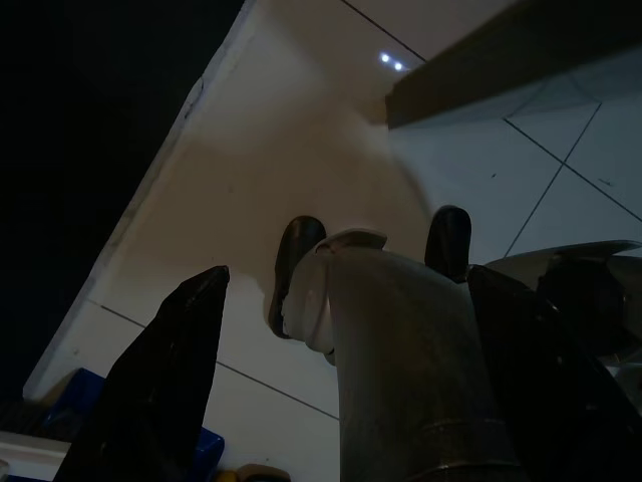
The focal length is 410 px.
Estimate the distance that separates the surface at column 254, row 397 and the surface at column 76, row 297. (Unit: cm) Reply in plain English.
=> Straight-line distance, the surface at column 254, row 397 to the surface at column 76, row 297: 30.4 centimetres.
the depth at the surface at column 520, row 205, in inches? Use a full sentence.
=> Looking through the camera, the surface at column 520, row 205 is about 26.2 inches away.
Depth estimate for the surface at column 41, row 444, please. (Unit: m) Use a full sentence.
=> The range from the camera to the surface at column 41, row 444 is 0.551 metres.
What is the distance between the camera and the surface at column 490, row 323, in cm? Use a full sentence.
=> From the lens, the surface at column 490, row 323 is about 9.9 centimetres away.
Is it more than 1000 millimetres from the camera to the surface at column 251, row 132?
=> no
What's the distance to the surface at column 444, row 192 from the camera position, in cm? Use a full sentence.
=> The depth of the surface at column 444, row 192 is 64.4 centimetres.
